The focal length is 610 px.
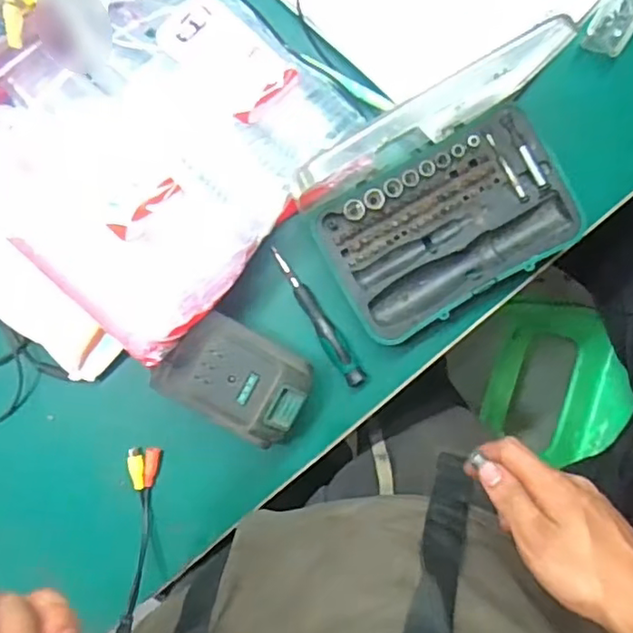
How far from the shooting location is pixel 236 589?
1.371ft

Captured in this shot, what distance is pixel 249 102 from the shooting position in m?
0.448

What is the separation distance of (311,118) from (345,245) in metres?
0.100

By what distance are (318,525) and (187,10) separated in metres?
0.394

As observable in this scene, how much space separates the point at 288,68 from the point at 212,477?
0.331 meters

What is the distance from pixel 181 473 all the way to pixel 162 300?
6.42 inches

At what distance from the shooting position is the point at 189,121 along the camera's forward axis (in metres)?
0.449

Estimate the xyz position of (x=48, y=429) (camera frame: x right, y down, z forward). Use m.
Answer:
(-0.223, 0.094, 0.505)

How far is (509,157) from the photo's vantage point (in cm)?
47.8

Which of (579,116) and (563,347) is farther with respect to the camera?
(563,347)

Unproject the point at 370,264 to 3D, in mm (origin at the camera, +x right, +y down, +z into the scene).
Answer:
(43, -42, 487)

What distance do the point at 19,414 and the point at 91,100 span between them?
26.1 cm

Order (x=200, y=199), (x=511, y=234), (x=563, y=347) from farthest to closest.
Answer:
1. (x=563, y=347)
2. (x=511, y=234)
3. (x=200, y=199)

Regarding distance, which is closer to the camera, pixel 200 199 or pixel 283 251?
pixel 200 199

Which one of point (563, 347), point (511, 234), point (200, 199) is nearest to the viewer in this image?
point (200, 199)

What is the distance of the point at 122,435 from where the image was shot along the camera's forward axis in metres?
0.505

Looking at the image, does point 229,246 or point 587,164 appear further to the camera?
point 587,164

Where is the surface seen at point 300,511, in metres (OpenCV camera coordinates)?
(-0.013, 0.158, 0.492)

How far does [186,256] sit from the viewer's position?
1.431 feet

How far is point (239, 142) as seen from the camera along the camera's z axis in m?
0.460

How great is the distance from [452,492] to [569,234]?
0.232 metres

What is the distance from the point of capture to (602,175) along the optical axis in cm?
53.5

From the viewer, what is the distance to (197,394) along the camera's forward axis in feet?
1.485
